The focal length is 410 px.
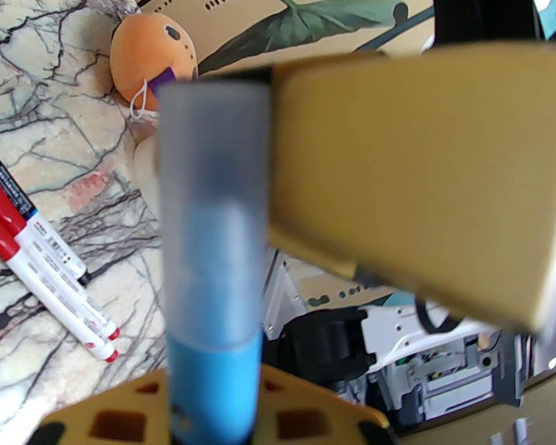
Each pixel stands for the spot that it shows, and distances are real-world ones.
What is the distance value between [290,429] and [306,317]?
0.320 m

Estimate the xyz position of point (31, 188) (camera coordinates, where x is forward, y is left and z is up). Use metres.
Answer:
(0.254, 0.178, 0.021)

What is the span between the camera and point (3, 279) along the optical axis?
0.208 metres

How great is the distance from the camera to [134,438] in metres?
0.072

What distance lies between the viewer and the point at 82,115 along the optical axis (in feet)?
1.094

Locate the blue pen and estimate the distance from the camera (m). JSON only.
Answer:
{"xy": [214, 386], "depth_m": 0.054}

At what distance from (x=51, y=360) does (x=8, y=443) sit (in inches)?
2.75

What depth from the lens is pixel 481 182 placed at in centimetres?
3.8

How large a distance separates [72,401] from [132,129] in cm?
29.0

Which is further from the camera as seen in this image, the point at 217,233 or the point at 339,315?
the point at 339,315

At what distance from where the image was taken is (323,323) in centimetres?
37.3

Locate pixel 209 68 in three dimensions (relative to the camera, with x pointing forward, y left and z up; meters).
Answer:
(0.607, 0.105, 0.246)

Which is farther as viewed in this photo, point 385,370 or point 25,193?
point 385,370

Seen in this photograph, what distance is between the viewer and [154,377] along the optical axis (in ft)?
0.267

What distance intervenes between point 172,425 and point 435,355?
4.477 ft

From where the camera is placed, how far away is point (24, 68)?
272 millimetres

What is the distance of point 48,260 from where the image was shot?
0.764 feet

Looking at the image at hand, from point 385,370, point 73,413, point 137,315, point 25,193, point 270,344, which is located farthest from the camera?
point 385,370

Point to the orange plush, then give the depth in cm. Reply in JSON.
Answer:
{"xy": [148, 59], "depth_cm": 35.4}
